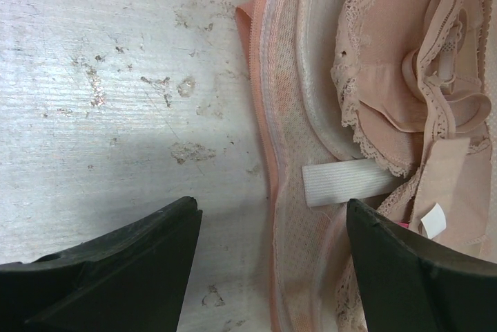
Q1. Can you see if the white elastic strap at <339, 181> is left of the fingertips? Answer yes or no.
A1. no

